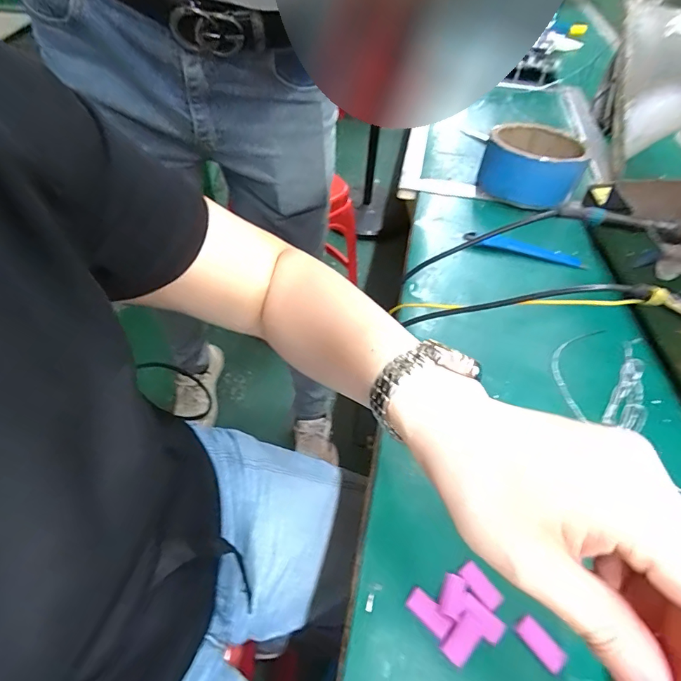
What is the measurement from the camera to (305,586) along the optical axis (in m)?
0.440

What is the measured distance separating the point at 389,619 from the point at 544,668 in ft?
0.278

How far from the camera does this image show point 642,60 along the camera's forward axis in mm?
504

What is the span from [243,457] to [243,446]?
0.089ft

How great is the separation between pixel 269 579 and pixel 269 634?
0.072 metres

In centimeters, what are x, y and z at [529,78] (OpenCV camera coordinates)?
(39.2, -54.6, 88.2)

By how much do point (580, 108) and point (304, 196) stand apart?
1.824ft

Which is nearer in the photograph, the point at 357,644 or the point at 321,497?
the point at 357,644

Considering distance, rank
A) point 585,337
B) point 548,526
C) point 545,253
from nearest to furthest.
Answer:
1. point 548,526
2. point 585,337
3. point 545,253

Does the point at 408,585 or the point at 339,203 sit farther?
the point at 339,203

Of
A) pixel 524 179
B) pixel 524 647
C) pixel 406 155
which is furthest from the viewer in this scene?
pixel 406 155

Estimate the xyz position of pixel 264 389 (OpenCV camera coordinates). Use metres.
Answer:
(-0.224, 0.142, 1.231)

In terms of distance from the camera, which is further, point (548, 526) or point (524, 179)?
point (524, 179)

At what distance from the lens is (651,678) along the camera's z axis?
140mm

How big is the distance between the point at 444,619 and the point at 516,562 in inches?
4.51

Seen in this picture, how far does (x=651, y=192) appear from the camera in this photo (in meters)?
0.446

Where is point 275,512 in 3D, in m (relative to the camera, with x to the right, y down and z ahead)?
(-0.070, 0.183, 0.451)

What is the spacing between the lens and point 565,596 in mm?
148

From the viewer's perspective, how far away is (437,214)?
0.515 meters

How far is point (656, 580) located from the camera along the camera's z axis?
13.4cm

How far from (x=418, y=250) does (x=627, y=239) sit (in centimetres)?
22.5

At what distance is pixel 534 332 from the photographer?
40.6cm

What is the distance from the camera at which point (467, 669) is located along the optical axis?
22.9cm
